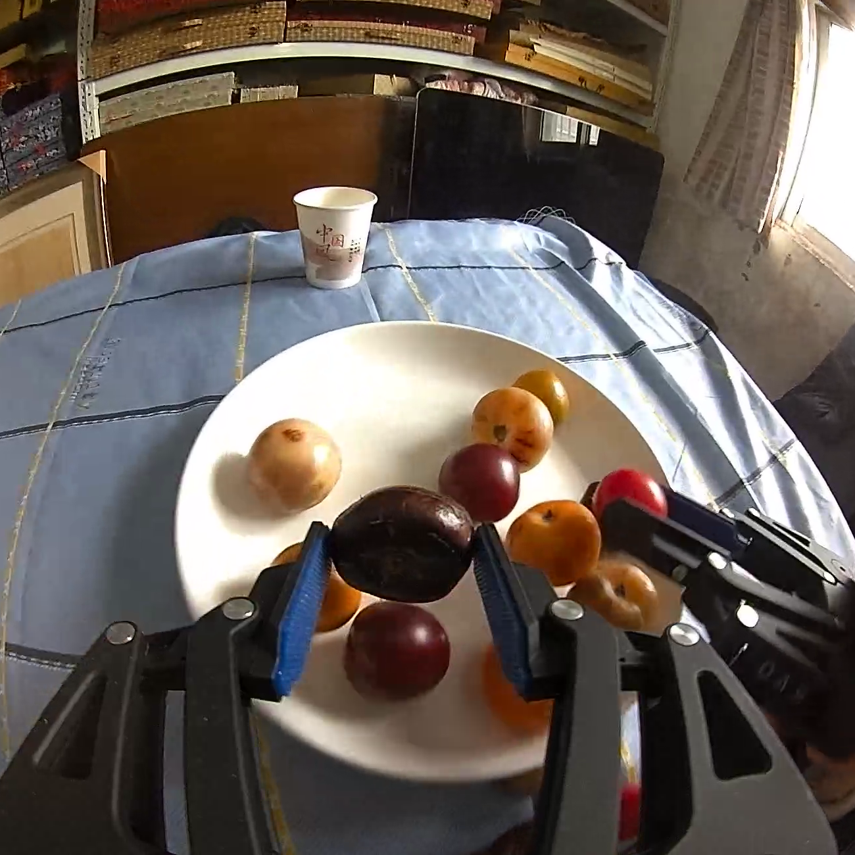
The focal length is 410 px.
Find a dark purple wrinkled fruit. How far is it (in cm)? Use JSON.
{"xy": [404, 553], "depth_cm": 11.0}
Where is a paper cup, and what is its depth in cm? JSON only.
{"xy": [335, 237], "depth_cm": 31.6}
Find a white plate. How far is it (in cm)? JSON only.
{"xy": [381, 369], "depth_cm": 25.9}
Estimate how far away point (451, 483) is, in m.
0.188
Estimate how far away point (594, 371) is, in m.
0.316
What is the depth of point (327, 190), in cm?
32.8
